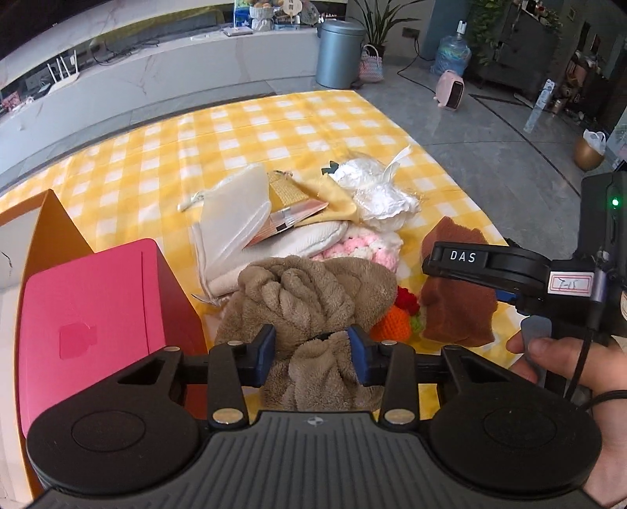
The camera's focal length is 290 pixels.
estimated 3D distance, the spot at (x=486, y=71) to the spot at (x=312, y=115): 2.48 m
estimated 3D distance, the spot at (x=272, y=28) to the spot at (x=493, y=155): 1.40 m
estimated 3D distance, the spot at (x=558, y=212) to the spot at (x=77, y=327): 1.71 m
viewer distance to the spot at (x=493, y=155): 1.26 m
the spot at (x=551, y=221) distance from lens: 1.04 m
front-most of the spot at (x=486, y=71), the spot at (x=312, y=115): the spot at (x=312, y=115)
